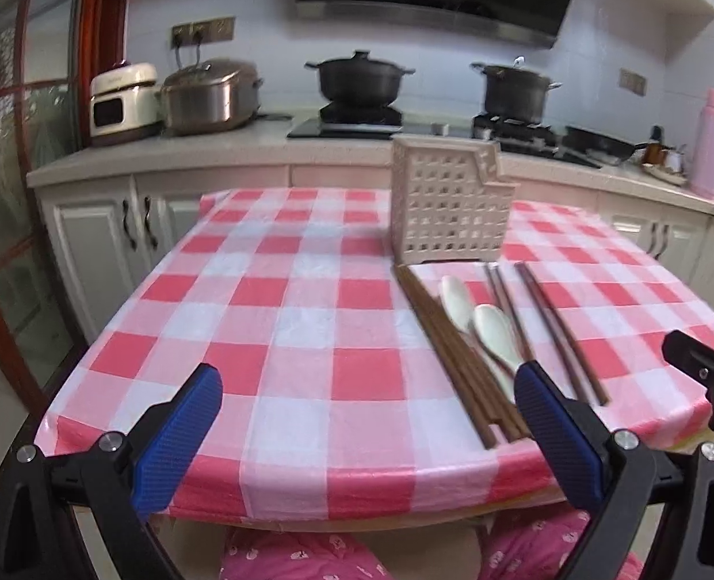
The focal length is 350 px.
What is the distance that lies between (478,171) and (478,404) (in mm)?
264

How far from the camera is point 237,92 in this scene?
82.0cm

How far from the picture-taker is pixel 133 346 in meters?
0.285

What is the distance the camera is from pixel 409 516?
22.2cm

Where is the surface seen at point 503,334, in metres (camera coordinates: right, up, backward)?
(0.131, -0.041, -0.301)

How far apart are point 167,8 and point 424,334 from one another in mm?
1446

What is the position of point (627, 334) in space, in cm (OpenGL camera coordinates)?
(30.2, -5.5, -31.3)

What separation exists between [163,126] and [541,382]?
1181 mm

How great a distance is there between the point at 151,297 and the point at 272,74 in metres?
1.042

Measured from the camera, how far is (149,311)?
331 mm

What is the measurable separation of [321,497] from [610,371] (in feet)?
0.899

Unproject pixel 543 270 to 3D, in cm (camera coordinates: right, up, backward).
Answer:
(25.3, 2.4, -43.4)

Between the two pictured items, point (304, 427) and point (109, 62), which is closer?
point (304, 427)

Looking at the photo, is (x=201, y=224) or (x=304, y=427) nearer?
(x=304, y=427)

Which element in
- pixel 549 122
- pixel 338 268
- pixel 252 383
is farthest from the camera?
pixel 549 122

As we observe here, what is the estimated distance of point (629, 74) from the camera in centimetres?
98.4

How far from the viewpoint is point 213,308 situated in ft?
1.128

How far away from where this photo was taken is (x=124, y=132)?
2.636 feet

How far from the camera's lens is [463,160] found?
370 mm

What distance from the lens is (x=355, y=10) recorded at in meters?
0.872

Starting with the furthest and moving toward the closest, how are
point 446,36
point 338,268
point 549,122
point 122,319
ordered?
point 549,122, point 446,36, point 338,268, point 122,319

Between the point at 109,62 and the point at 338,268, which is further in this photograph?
the point at 109,62

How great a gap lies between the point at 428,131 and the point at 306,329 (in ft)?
2.304
